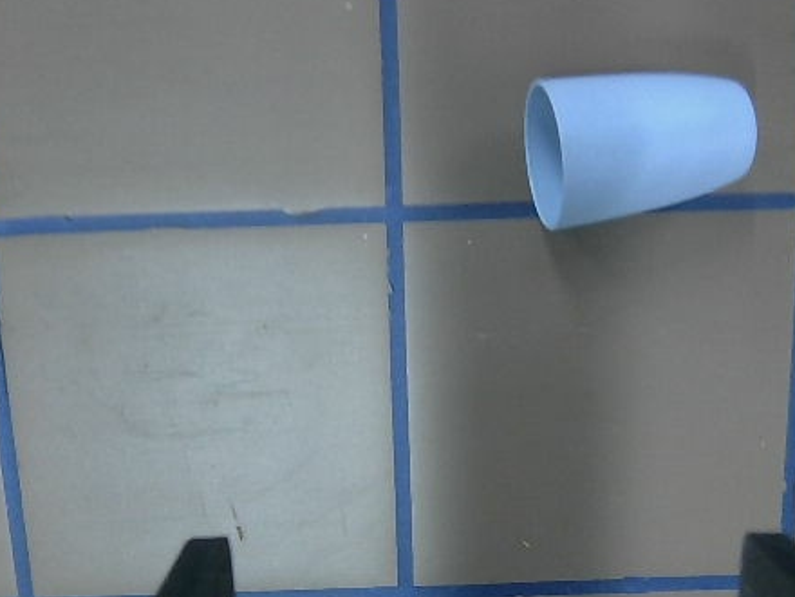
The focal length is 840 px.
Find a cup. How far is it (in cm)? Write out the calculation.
Location: (633, 142)
Endpoints: (526, 155), (756, 139)
Span in the image = √((756 − 526)² + (155 − 139)²) = 231 px
Physical span ≈ 12.2 cm
Distance from the camera = focal length × physical span / span in the image = 840 × 12.2 / 231 = 44.4 cm
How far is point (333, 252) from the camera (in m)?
0.487
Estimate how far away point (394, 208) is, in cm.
48.2
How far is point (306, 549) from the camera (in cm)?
51.0
